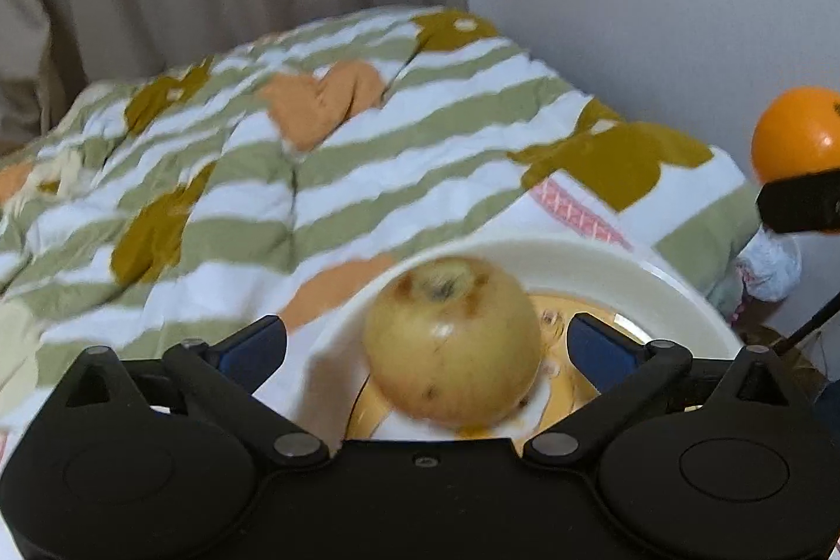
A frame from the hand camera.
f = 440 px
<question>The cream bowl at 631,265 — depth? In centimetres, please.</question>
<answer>19.6 cm</answer>
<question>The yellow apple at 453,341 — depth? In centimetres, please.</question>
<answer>14.6 cm</answer>
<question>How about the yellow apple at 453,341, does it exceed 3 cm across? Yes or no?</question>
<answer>yes</answer>
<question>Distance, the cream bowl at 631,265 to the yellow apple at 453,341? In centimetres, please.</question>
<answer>10.4 cm</answer>
